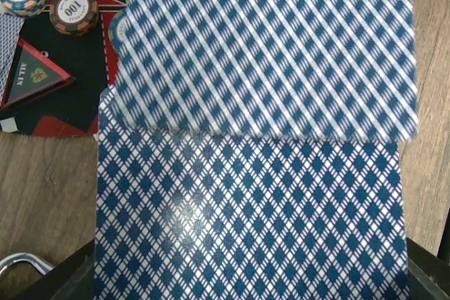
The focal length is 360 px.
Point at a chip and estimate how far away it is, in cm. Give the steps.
Position in the image: (75, 15)
Edges: (50, 10), (98, 10)
Apparent span = 98 − 50 = 48 px
Real span ≈ 4.1 cm
Distance = focal length × real span ÷ apparent span = 360 × 4.1 ÷ 48 = 30.7 cm
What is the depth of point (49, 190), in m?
0.274
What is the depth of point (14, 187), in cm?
27.6
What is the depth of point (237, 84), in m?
0.073
